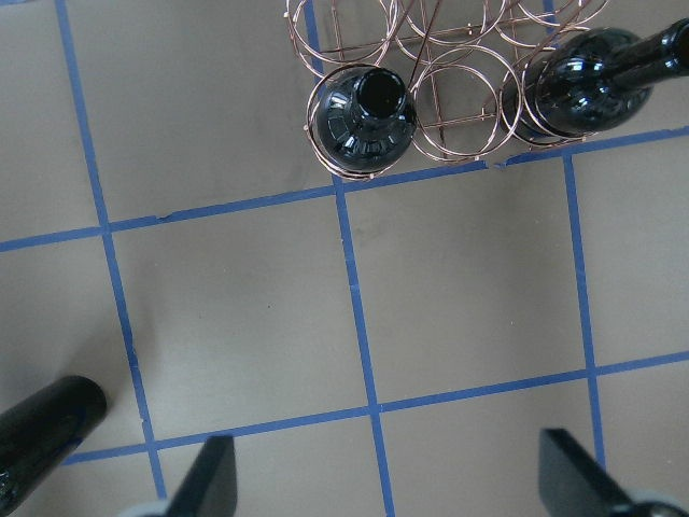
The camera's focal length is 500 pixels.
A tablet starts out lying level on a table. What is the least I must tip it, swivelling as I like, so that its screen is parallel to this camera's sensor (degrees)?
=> 7
